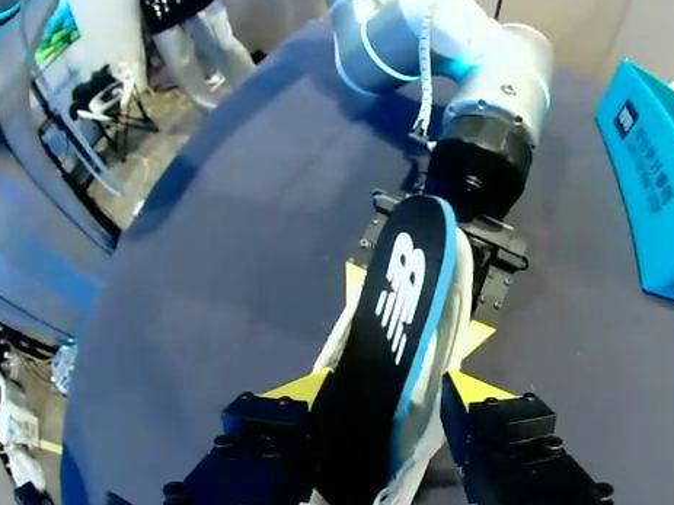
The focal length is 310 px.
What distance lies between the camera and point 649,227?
0.710ft

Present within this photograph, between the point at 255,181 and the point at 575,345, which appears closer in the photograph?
the point at 575,345

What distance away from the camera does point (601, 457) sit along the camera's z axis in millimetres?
151

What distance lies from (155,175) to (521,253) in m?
1.908

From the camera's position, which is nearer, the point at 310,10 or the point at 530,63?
the point at 530,63

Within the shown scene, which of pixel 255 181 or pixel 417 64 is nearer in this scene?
pixel 417 64

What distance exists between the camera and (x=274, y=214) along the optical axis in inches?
12.56

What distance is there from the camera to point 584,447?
0.533 feet

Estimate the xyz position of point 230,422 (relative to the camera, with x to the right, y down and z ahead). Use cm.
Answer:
(-3.5, 5.1, 8.0)

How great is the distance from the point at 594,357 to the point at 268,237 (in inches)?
13.61

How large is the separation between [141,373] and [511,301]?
370 mm

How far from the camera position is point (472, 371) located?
22.0 centimetres

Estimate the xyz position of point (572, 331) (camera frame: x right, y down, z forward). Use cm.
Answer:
(21.8, 7.5, 21.8)

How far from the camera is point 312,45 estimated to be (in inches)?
20.87

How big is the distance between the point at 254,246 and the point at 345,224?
0.095 m

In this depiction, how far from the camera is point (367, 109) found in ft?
1.283

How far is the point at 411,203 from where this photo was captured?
0.152 meters

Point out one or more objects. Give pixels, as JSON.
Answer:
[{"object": "insole", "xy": [392, 323]}]
